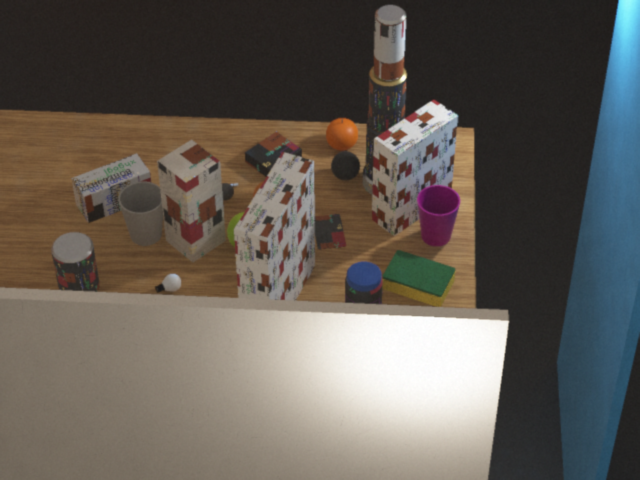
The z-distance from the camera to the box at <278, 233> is 2.5m.
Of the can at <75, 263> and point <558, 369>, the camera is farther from point <558, 369>.
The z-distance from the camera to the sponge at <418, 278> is 2.7m.
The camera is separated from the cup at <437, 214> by 2.7m.
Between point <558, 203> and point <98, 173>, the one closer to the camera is point <98, 173>.
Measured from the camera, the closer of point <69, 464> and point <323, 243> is point <69, 464>.
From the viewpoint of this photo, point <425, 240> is 2.8m away.
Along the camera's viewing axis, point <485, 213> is 3.9m out.
